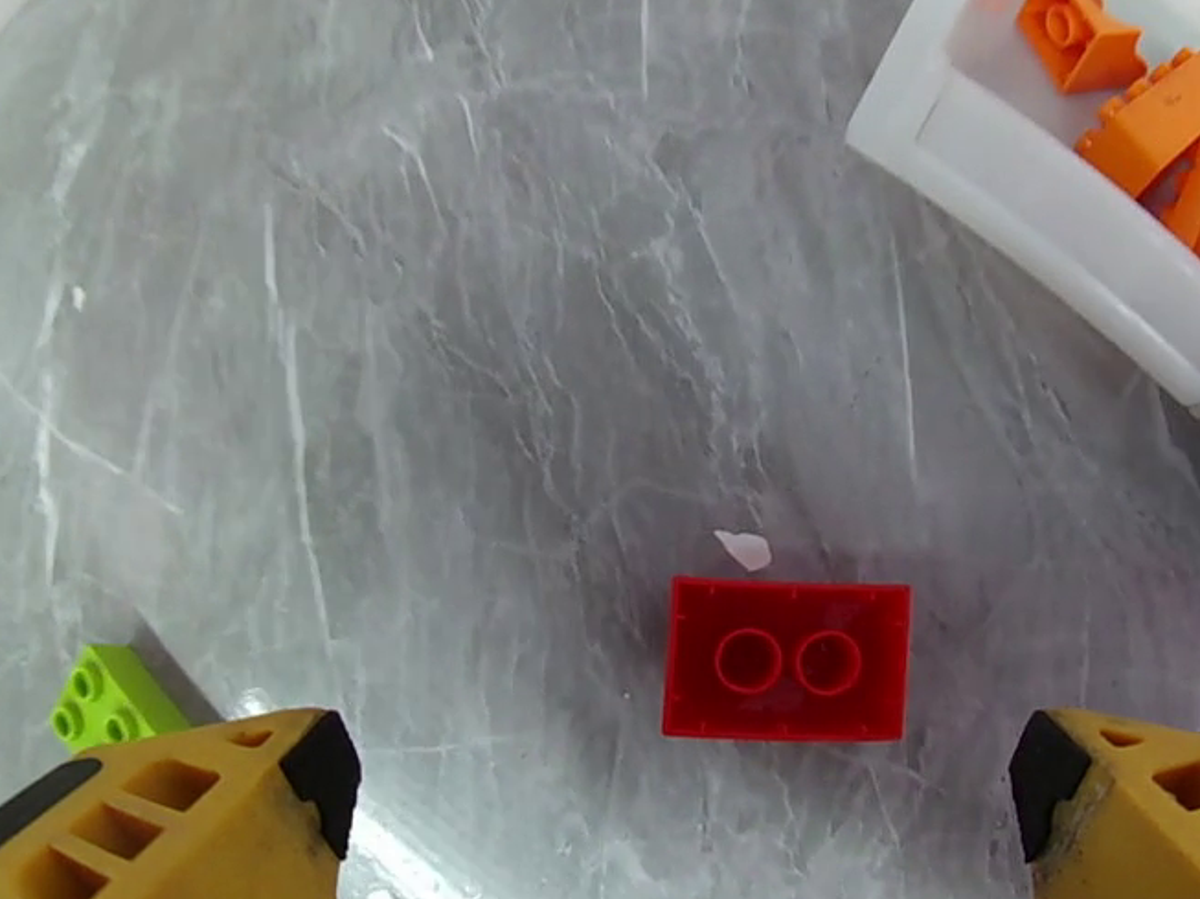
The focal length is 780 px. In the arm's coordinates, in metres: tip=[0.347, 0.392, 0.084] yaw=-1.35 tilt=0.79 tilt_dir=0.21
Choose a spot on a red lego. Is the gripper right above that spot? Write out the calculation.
Red lego: pixel (769, 660)
Going straight down, the gripper lands at: (688, 719)
Gap right in the image: about 0.016 m
Gap up in the image: about 0.012 m
Image right, in the arm's axes = (cos(yaw), sin(yaw)) = (cos(-1.35), sin(-1.35)) = (0.219, -0.976)
Image up, in the arm's axes = (-sin(yaw), cos(yaw)) = (0.976, 0.219)
Move = gap right * image right + gap up * image up = 0.016 * (0.219, -0.976) + 0.012 * (0.976, 0.219) = (0.015, -0.013) m
Goal = tip + move = (0.347, 0.392) + (0.015, -0.013) = (0.362, 0.379) m
Distance to move = sqrt(0.015^2 + (-0.013)^2) = 0.01985 m
Lined up (within 0.02 m)? 0.01985 < 0.02, so yes
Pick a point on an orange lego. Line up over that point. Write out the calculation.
Orange lego: pixel (1085, 46)
Going straight down, the gripper lands at: (688, 719)
Gap right in the image: about 0.121 m
Gap up in the image: about 0.173 m
Image right, in the arm's axes = (cos(yaw), sin(yaw)) = (cos(-1.35), sin(-1.35)) = (0.219, -0.976)
Image up, in the arm's axes = (-sin(yaw), cos(yaw)) = (0.976, 0.219)
Move = gap right * image right + gap up * image up = 0.121 * (0.219, -0.976) + 0.173 * (0.976, 0.219) = (0.195, -0.080) m
Goal = tip + move = (0.347, 0.392) + (0.195, -0.080) = (0.542, 0.312) m
Distance to move = sqrt(0.195^2 + (-0.080)^2) = 0.211 m
Lined up before the move (within 0.02 m)? 0.211 >= 0.02, so no
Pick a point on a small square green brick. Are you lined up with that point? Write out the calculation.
Small square green brick: pixel (111, 703)
Going straight down, the gripper lands at: (688, 719)
Gap right in the image: about -0.145 m
Gap up in the image: about -0.015 m, ignoring height (the point only appears above the landing spot because of the viewpoint)
Image right, in the arm's axes = (cos(yaw), sin(yaw)) = (cos(-1.35), sin(-1.35)) = (0.219, -0.976)
Image up, in the arm's axes = (-sin(yaw), cos(yaw)) = (0.976, 0.219)
Move = gap right * image right + gap up * image up = -0.145 * (0.219, -0.976) + (-0.015) * (0.976, 0.219) = (-0.046, 0.138) m
Goal = tip + move = (0.347, 0.392) + (-0.046, 0.138) = (0.301, 0.530) m
Distance to move = sqrt((-0.046)^2 + 0.138^2) = 0.145 m
Lined up (within 0.02 m)? 0.145 >= 0.02, so no
